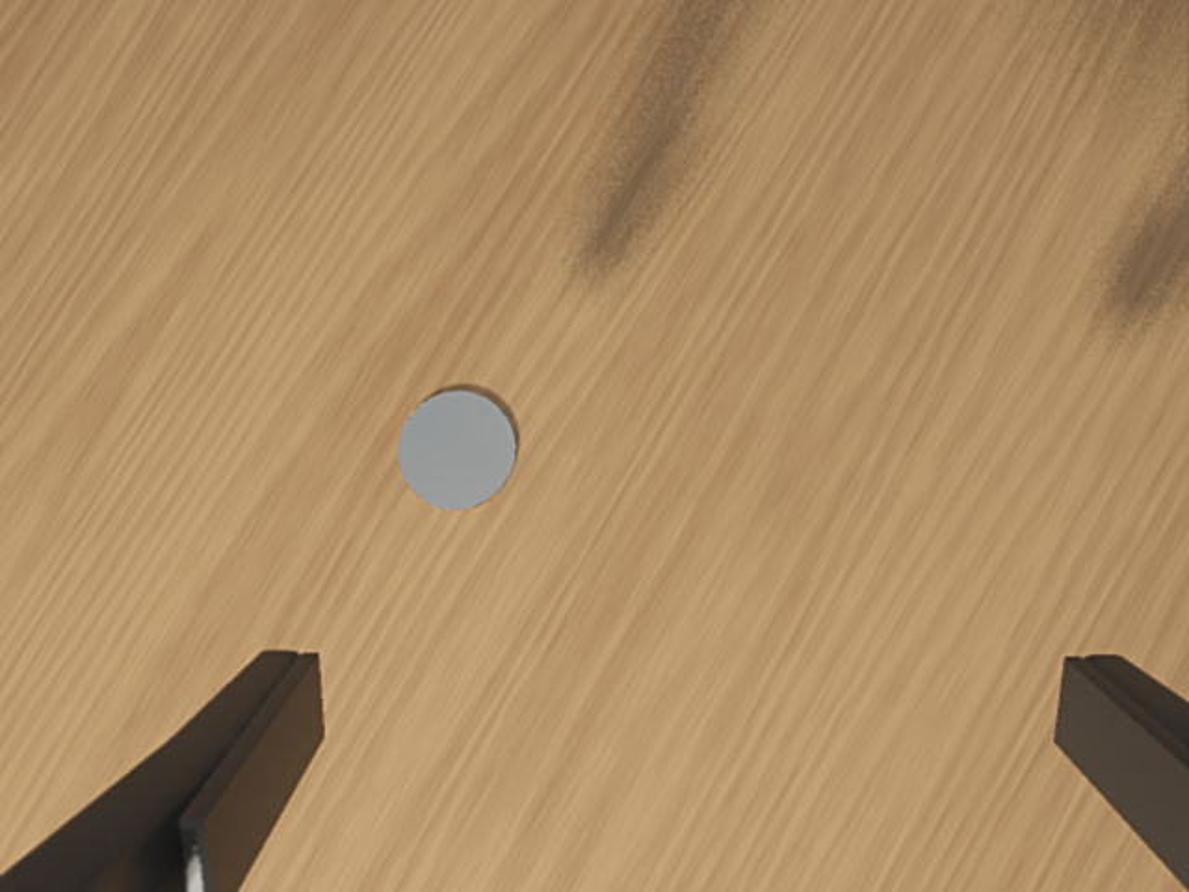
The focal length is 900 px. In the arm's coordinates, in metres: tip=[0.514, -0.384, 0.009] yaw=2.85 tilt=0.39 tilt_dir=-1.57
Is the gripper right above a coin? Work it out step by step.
Coin: at (457, 450)
Spot straight below the gripper: (696, 649)
Error right in the picture ~ -0.046 m
Error up in the picture ~ 0.039 m
Picture right, in the arm's axes = (cos(yaw), sin(yaw)) = (cos(2.85), sin(2.85)) = (-0.958, 0.287)
Picture up, in the arm's axes = (-sin(yaw), cos(yaw)) = (-0.287, -0.958)
Move = error right * picture right + error up * picture up = -0.046 * (-0.958, 0.287) + 0.039 * (-0.287, -0.958) = (0.033, -0.051) m
New position = tip + move = (0.514, -0.384) + (0.033, -0.051) = (0.547, -0.435) m
Distance to move = sqrt(0.033**2 + (-0.051)**2) = 0.061 m
Lined up (within 0.02 m)? 0.061 >= 0.02, so no
